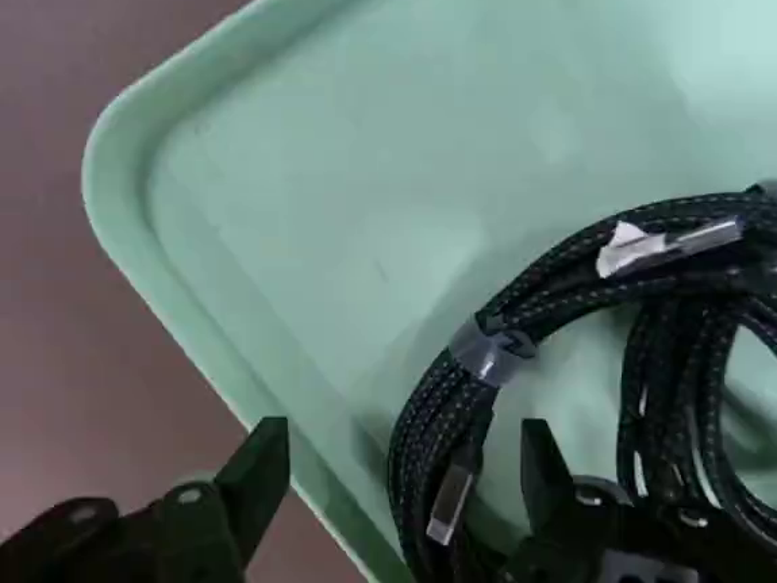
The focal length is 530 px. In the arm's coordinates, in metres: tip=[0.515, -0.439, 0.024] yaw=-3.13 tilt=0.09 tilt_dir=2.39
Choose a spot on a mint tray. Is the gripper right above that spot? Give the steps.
Mint tray: at (338, 137)
Going straight down, the gripper lands at: (407, 432)
Gap right in the picture ≈ -0.019 m
Gap up in the picture ≈ 0.088 m
Picture right, in the arm's axes = (cos(yaw), sin(yaw)) = (cos(-3.13), sin(-3.13)) = (-1.000, -0.012)
Picture up, in the arm's axes = (-sin(yaw), cos(yaw)) = (0.012, -1.000)
Move = gap right · picture right + gap up · picture up = -0.019 · (-1.000, -0.012) + 0.088 · (0.012, -1.000) = (0.020, -0.088) m
New position = tip + move = (0.515, -0.439) + (0.020, -0.088) = (0.535, -0.527) m
Distance to move = √(0.020² + (-0.088)²) = 0.090 m
Lined up (within 0.02 m)? 0.090 ≥ 0.02, so no
